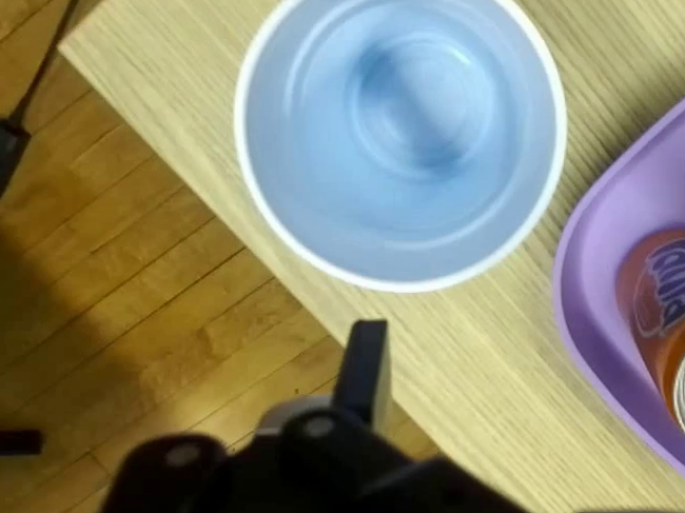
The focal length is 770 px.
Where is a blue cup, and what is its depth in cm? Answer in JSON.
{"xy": [405, 119], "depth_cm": 32.8}
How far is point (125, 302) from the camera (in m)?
1.130
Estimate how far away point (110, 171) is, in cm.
107.5
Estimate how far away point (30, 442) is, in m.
1.177
